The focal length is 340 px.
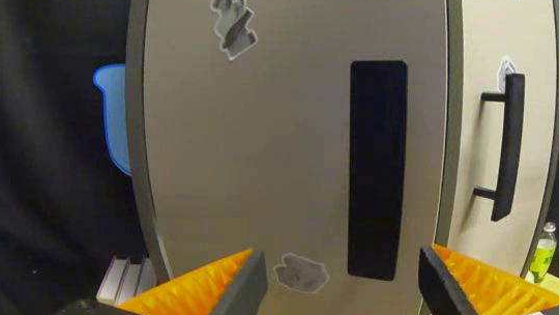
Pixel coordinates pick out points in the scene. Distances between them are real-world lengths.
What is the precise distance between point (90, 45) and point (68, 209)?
0.485 metres

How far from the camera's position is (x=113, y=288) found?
1.602 feet

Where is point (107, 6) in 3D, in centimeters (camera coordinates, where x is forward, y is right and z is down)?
(67.9, -46.2, -39.7)

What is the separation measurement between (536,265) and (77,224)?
3.841ft

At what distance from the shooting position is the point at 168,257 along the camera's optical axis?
343mm

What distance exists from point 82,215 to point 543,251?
3.797 ft

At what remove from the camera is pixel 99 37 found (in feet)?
2.286

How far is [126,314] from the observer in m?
0.087

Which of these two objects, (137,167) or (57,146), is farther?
(57,146)

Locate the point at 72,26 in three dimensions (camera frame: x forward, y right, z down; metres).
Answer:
(0.656, -0.543, -0.330)

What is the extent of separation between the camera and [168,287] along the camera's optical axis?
11.9 cm

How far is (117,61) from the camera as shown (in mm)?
733

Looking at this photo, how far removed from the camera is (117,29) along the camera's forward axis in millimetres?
708

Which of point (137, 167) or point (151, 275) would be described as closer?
point (137, 167)

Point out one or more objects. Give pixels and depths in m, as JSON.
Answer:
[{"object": "green bottle", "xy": [542, 251], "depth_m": 0.569}]

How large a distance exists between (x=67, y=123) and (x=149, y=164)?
0.581m

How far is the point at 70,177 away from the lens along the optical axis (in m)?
0.750
